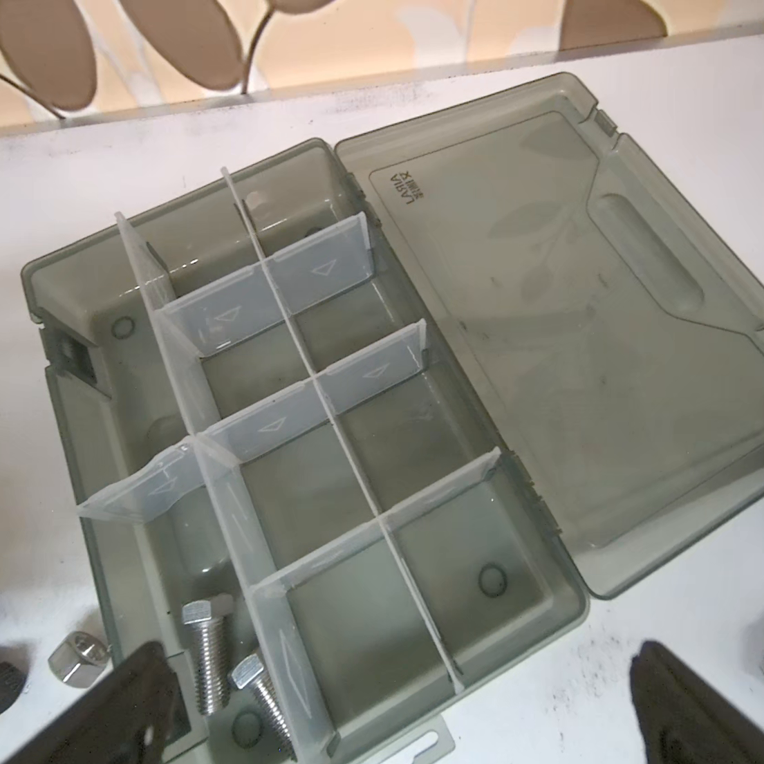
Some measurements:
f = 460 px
In a 1x2 grid whose cells are indexed by decreasing x, which cell contains the lid @ (619, 323), column 0 or column 1?
A. column 0 B. column 1
A
Suppose a sheet of paper hides the photo's right half. Would most of the lid @ (619, 323) be hidden?
A. no B. yes
B
